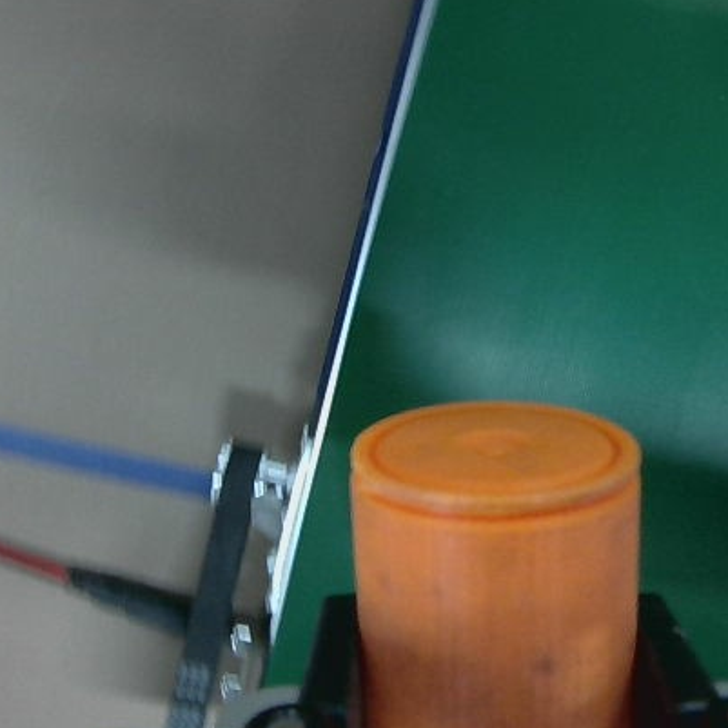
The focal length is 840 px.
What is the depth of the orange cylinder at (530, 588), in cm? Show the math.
Physical size ≈ 4.2 cm
Edges: (358, 588), (636, 588)
Apparent size = 636 - 358 = 278 px
Depth = focal length × physical size / apparent size = 840 × 4.2 / 278 = 12.7 cm
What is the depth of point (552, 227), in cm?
22.3
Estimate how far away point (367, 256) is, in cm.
22.1
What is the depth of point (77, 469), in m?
0.295
